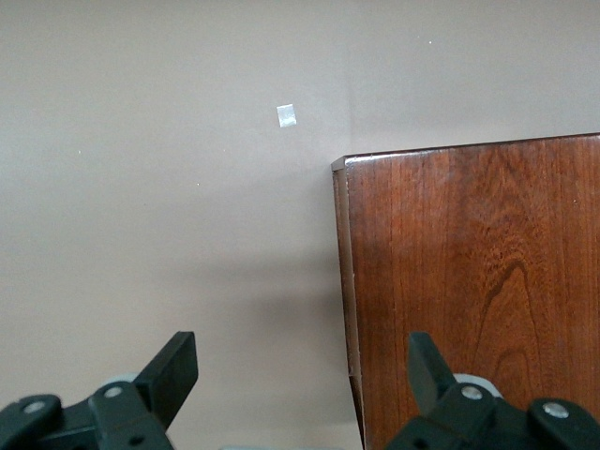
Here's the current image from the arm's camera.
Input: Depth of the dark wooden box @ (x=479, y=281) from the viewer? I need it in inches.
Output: 13.6
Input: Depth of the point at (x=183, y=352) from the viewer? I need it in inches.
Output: 5.6
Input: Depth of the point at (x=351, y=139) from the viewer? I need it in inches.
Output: 20.9
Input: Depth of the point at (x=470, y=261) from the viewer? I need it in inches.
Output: 13.5
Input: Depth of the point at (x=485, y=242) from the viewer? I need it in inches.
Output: 13.4
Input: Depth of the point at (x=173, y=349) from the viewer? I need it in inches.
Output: 5.4
